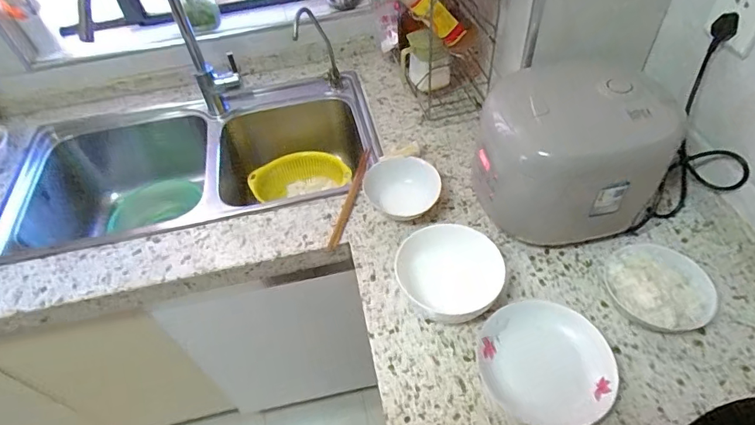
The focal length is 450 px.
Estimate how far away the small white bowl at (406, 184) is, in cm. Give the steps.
Edge pixels: (362, 188), (441, 188)
Physical size ≈ 13.9 cm
Apparent size = 441 − 362 = 79 px
Distance from the camera = focal length × physical size ÷ apparent size = 450 × 13.9 ÷ 79 = 79.2 cm
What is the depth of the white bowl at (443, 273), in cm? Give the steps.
Edge pixels: (394, 273), (506, 273)
Physical size ≈ 16.7 cm
Apparent size = 506 − 394 = 112 px
Distance from the camera = focal length × physical size ÷ apparent size = 450 × 16.7 ÷ 112 = 67.1 cm
